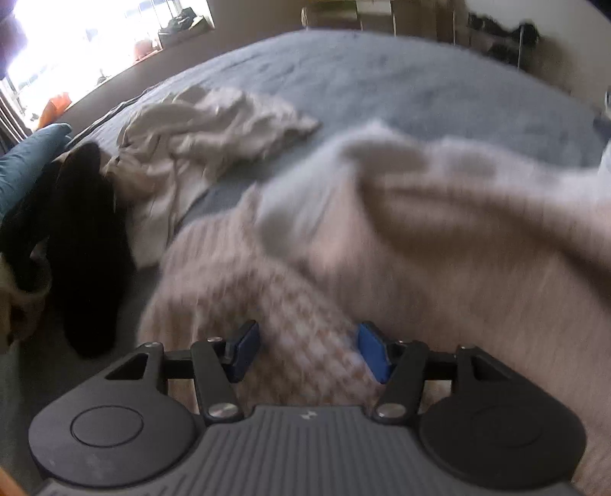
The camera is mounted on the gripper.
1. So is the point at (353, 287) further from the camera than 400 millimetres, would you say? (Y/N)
N
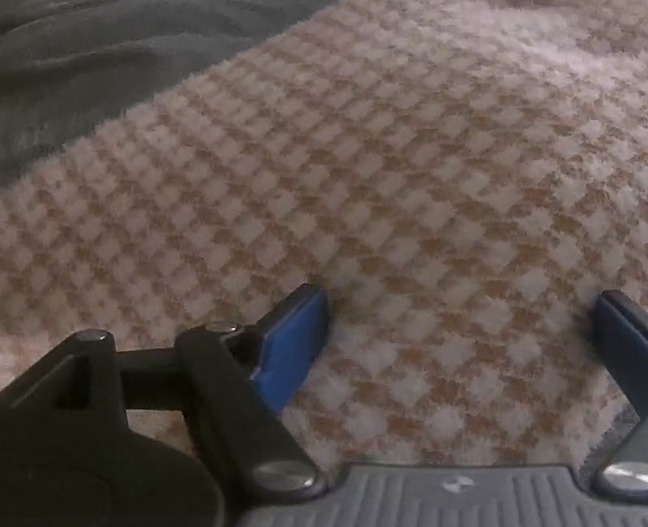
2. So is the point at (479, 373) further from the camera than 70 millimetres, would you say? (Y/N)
Y
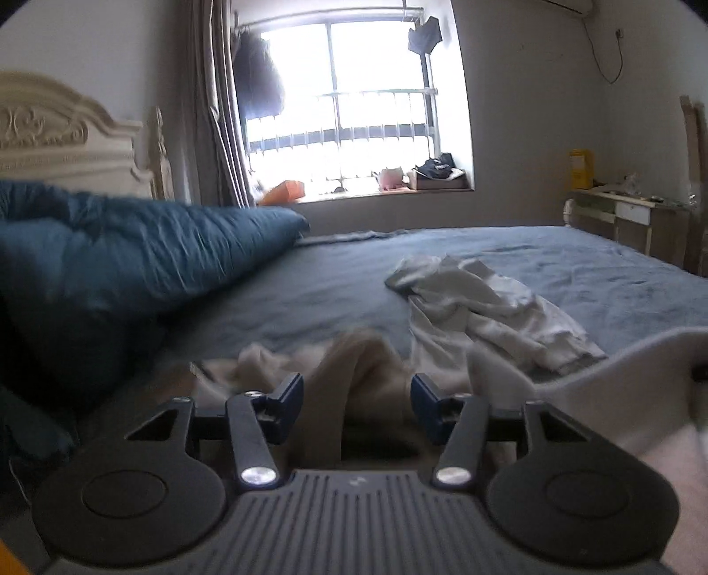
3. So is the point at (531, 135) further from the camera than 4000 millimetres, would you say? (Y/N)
N
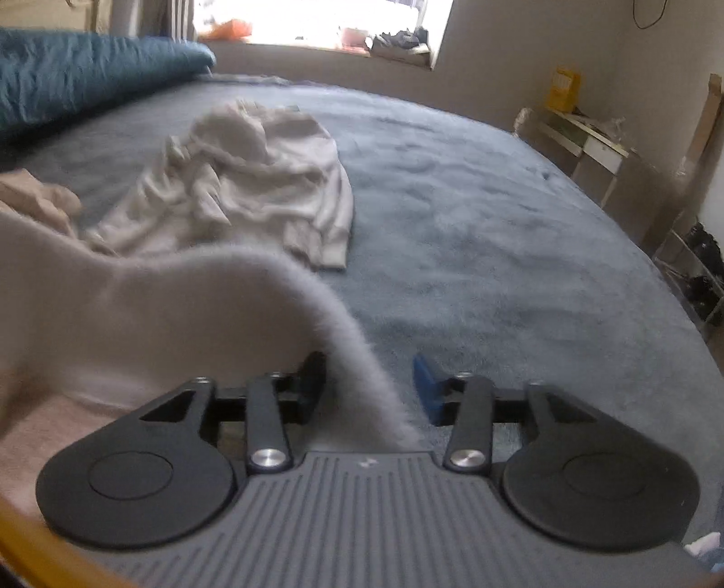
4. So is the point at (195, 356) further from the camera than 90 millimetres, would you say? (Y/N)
Y
